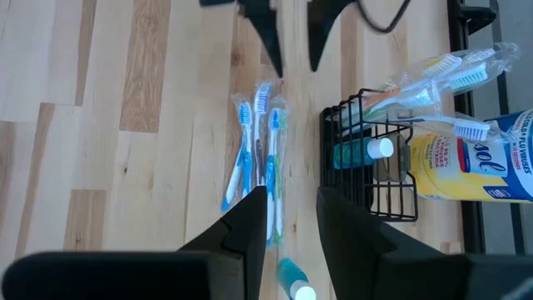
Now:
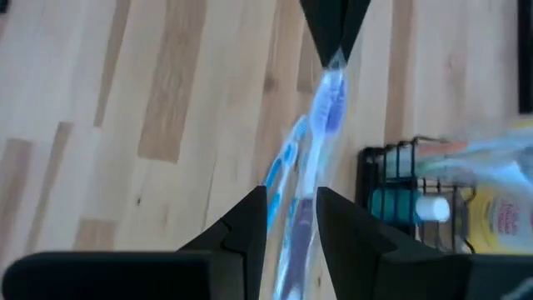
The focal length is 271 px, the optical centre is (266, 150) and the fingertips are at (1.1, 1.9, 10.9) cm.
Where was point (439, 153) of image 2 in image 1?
[380, 101]
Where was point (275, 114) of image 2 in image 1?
[243, 84]
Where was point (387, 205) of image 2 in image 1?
[345, 154]
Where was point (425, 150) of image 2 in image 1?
[370, 101]
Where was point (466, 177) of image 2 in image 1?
[404, 120]
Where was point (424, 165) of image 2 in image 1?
[369, 111]
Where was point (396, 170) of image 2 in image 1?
[348, 121]
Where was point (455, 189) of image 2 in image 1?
[399, 133]
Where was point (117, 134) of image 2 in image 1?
[99, 111]
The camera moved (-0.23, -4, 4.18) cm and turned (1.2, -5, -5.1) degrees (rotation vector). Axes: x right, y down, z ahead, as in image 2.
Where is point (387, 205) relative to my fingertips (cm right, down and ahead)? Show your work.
Same point in image 1: (345, 154)
Lens distortion: small
With the camera's turn undone = (345, 154) rotated by (-1.2, 5, 5.1) degrees = (370, 168)
Parallax in y = 168 - 205 = -37 px
Pixels from centre = 168 - 150 = 18 px
Depth = (focal length * move down - pixels from centre * move ahead) / parallax = (271 * (-4) - 18 * 4.18) / (-37) = (-1084 - 75.24) / (-37) = -1159.24 / (-37) = 31.3 cm
Right of the camera = (x - centre x) * depth / focal length = (387 - 266) * 31.3 / 271 = 14.0 cm
Down from the camera = (y - centre y) * depth / focal length = (205 - 150) * 31.3 / 271 = 6.4 cm
From the fingertips = (right, down, depth) - fingertips = (14.0, 6.4, 31.3) - (1.1, 1.9, 10.9) = (12.9, 4.5, 20.4) cm
Between the fingers? no
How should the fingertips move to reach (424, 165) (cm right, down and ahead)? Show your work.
Same point in image 1: (369, 111)
Lens distortion: small
With the camera's turn undone = (369, 111) rotated by (-1.2, 5, 5.1) degrees = (400, 126)
Parallax in y = 126 - 165 = -39 px
Pixels from centre = 126 - 150 = -24 px
Depth = (focal length * move down - pixels from centre * move ahead) / parallax = (271 * (-4) - (-24) * 4.18) / (-39) = (-1084 - (-100.32)) / (-39) = -983.68 / (-39) = 25.2 cm
Right of the camera = (x - centre x) * depth / focal length = (424 - 266) * 25.2 / 271 = 14.7 cm
Down from the camera = (y - centre y) * depth / focal length = (165 - 150) * 25.2 / 271 = 1.4 cm
From the fingertips = (right, down, depth) - fingertips = (14.7, 1.4, 25.2) - (1.1, 1.9, 10.9) = (13.6, -0.5, 14.3) cm
Between the fingers? no
